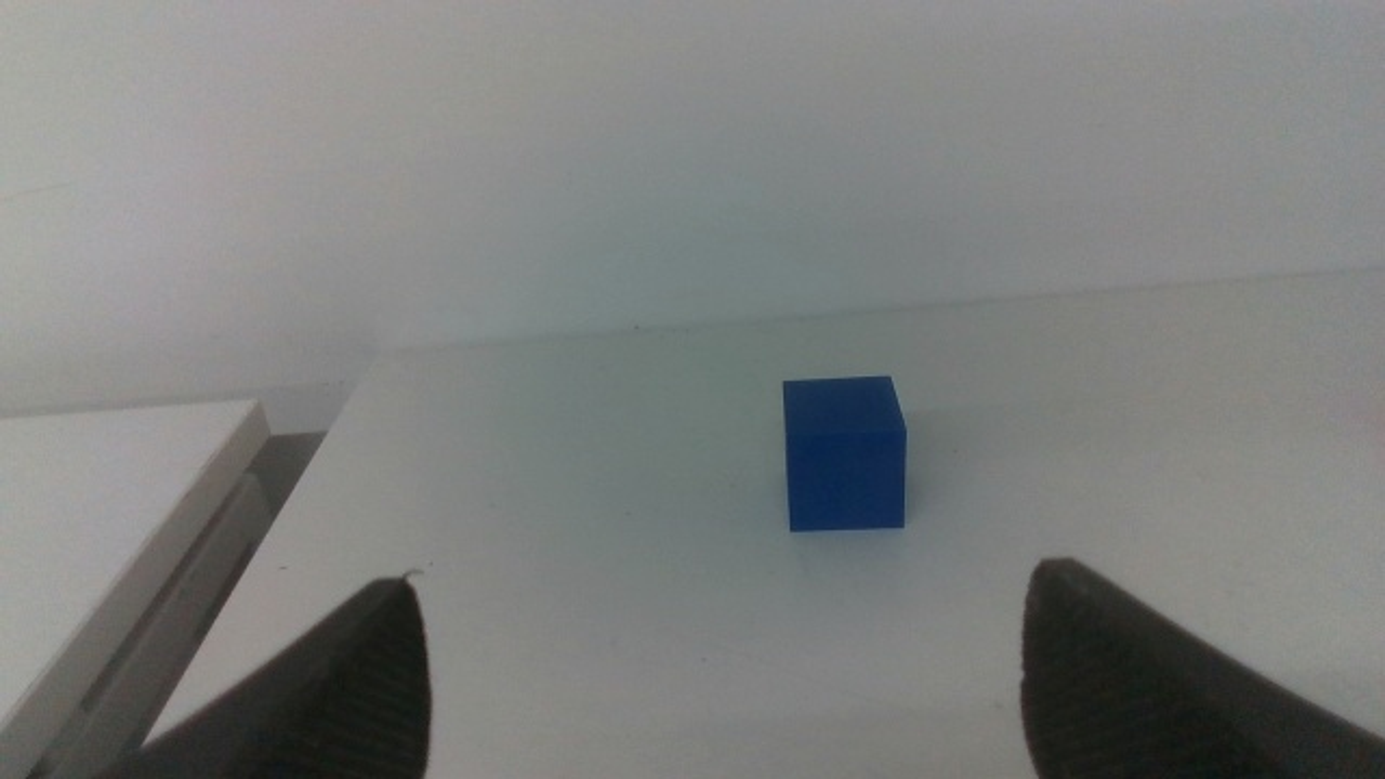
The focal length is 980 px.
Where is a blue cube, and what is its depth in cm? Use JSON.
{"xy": [842, 453], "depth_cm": 40.5}
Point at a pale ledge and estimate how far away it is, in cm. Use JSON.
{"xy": [130, 509], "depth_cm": 50.2}
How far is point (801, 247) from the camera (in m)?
0.62
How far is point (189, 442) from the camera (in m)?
0.56
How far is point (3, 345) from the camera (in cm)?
64.1
